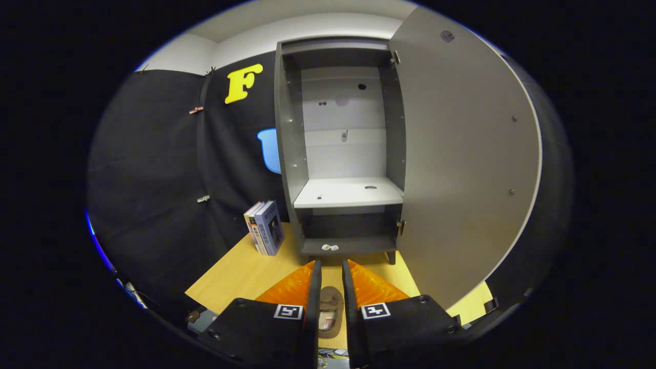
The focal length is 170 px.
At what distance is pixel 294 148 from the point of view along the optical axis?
517mm

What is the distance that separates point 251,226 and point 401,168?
61.0cm

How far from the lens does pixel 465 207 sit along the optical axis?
19.5 cm

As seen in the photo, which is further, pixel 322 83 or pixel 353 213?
pixel 353 213

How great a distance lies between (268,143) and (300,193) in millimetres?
480

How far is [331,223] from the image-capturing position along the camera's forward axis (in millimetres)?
707

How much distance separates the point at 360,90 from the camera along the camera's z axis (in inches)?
22.86

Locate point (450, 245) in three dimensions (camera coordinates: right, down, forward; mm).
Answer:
(208, 110, 226)

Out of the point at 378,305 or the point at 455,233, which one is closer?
the point at 378,305

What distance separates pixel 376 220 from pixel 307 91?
70.9cm

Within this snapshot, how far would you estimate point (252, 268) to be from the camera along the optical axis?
57.5cm

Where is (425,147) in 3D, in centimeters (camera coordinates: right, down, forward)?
(19.5, -10.5, 30.4)

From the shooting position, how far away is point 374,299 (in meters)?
0.075

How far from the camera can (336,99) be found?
23.71 inches

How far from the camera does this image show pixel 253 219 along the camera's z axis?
1.944 feet

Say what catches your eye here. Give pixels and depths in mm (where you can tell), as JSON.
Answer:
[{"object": "brown shoe", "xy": [329, 308]}, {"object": "pale shelf", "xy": [348, 192], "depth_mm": 543}, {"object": "shoe cabinet", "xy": [292, 154], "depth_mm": 493}, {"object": "wooden bench", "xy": [236, 280], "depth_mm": 496}]

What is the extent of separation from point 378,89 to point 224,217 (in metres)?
1.214

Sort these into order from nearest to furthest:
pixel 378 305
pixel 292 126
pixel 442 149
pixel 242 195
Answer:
pixel 378 305
pixel 442 149
pixel 292 126
pixel 242 195
